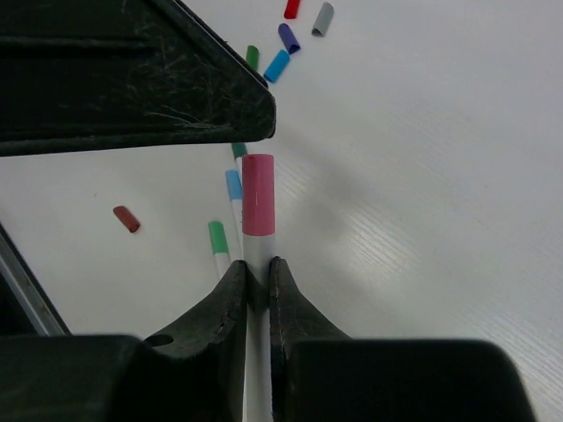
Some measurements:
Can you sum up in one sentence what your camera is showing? My gripper is holding a white pen with a reddish-pink end above a pale table where other pens and small coloured caps are lying.
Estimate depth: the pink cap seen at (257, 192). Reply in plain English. The camera is 0.141 meters from the pink cap seen at (257, 192).
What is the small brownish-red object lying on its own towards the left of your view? It looks like a pen cap
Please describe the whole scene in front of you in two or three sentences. A pale, smooth tabletop fills most of the view, with several white pens and loose caps in blue, green, red, purple and grey on it. My dark gripper fingers hold a white pen upright at the bottom centre, and a large black part juts in from the upper left. A metallic edge runs along the lower left.
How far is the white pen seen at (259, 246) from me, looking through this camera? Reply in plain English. 0.140 meters from the camera.
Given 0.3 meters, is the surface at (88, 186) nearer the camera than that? no
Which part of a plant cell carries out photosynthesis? The chloroplast
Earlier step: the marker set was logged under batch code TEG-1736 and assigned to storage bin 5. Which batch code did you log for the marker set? The marker set was logged under batch code TEG-1736.
